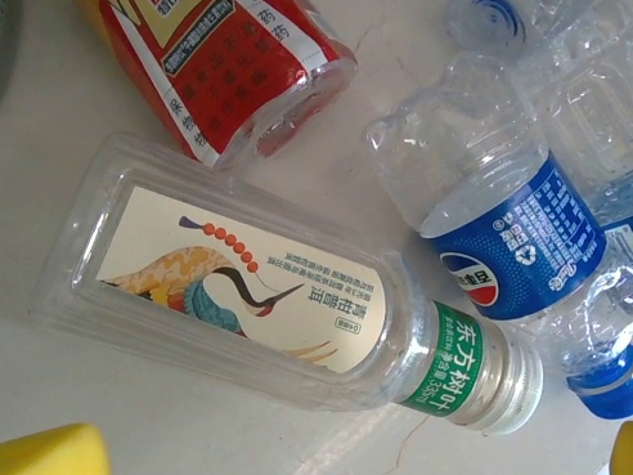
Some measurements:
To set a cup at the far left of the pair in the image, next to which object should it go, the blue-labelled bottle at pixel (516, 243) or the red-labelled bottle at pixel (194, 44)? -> the red-labelled bottle
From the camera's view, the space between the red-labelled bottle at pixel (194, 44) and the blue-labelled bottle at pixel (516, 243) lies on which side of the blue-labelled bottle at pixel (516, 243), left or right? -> left
